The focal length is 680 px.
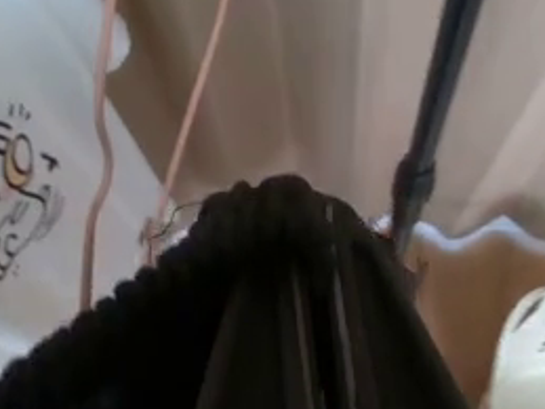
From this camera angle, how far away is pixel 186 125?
0.96m

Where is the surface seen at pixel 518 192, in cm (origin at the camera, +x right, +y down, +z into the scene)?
(42.6, -1.7, 120.9)

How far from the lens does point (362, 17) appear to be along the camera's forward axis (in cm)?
78.0

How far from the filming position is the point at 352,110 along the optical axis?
96.5 cm

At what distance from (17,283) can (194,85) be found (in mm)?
336

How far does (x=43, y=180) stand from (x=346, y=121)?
443 mm

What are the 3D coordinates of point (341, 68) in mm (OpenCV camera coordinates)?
(88, -167, 888)

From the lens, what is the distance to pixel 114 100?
3.028 ft

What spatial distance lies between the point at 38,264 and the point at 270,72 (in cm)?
38.0

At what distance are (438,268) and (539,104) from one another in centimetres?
53.1

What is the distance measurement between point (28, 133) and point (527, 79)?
60.6 cm

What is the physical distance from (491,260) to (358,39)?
748 mm

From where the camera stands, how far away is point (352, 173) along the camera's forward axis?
111.6 cm

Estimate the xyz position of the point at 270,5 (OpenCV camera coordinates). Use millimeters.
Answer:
(-2, -223, 806)

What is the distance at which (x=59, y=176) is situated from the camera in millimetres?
752

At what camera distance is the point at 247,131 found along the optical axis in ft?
3.43

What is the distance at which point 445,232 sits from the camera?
1.37 metres

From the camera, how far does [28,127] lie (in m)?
0.67
